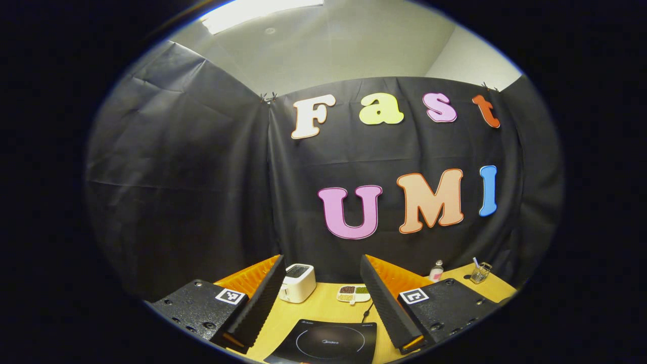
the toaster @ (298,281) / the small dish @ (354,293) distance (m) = 0.284
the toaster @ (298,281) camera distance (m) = 0.544
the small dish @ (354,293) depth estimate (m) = 0.593
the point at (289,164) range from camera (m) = 0.883
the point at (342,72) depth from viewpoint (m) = 0.849
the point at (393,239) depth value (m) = 0.685
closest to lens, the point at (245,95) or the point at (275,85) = point at (245,95)
